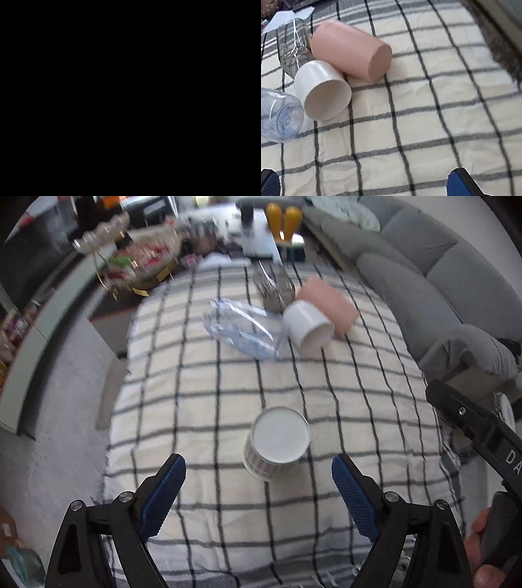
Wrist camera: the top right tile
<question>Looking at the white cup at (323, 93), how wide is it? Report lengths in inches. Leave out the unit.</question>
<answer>2.5</answer>
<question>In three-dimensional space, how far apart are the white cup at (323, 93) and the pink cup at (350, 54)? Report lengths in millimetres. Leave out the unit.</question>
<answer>65</answer>
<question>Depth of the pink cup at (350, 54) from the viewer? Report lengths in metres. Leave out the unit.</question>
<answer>0.315</answer>
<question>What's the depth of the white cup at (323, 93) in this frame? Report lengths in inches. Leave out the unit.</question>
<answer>11.8</answer>
